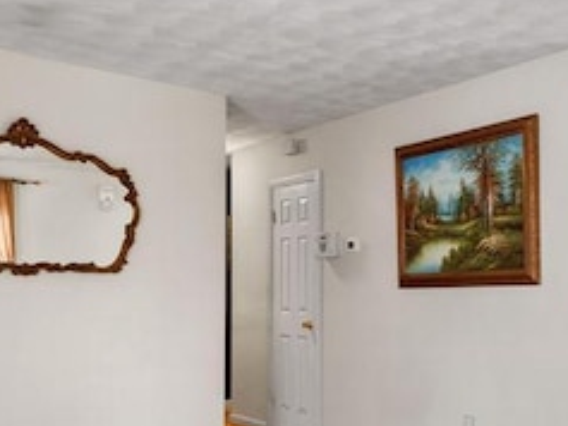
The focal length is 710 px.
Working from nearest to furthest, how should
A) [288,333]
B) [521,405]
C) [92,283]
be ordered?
[521,405], [92,283], [288,333]

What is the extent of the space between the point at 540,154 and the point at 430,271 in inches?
43.0

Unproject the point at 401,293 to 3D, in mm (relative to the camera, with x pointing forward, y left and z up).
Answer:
(4842, -827, -561)

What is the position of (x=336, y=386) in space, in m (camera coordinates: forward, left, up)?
(5.38, -0.42, -1.35)

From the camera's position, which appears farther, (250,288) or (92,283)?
(250,288)

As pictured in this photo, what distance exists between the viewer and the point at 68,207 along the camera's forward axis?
4518mm

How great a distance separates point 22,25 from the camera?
159 inches

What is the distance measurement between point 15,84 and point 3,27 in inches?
17.4

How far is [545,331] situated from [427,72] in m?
1.72

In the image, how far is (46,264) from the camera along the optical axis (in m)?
4.41

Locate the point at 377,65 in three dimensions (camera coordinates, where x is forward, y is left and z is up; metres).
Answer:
(4.31, -0.58, 0.85)

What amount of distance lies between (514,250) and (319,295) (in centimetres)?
199

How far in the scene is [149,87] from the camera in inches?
192

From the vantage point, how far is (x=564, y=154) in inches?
149

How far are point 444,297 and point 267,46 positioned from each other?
1844 mm

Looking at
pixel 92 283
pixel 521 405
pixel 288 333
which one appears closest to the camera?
pixel 521 405

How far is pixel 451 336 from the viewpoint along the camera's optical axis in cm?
440

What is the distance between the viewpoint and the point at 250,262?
6637 millimetres

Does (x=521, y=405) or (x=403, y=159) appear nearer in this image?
(x=521, y=405)

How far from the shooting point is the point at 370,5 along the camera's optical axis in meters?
3.47

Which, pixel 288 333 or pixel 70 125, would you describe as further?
pixel 288 333

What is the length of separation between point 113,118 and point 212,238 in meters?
0.93

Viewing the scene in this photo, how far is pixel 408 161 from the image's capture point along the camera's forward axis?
4.87 m
